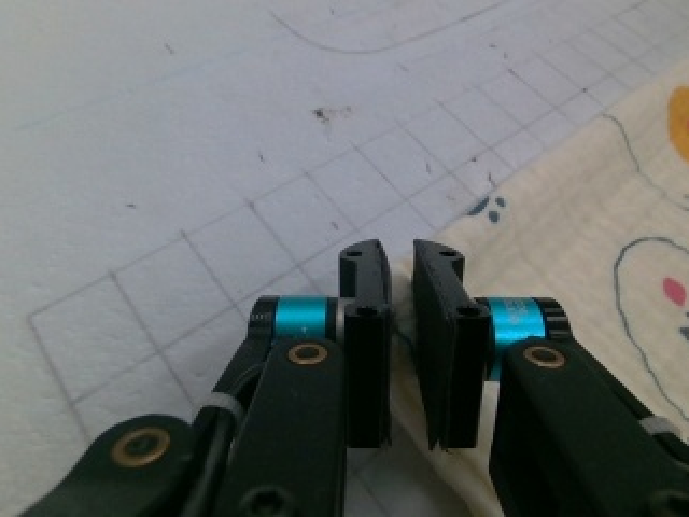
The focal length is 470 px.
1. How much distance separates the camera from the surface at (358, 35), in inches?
7.0 in.
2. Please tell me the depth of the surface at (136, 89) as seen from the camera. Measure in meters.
Maybe 0.148 m.
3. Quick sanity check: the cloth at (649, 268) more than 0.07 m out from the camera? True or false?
True
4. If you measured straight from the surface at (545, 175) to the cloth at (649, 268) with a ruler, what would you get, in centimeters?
Somewhere around 3.8 cm.
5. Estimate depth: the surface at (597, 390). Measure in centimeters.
I'd say 6.0 cm.
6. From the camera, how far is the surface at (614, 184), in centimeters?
Around 14.9 cm.
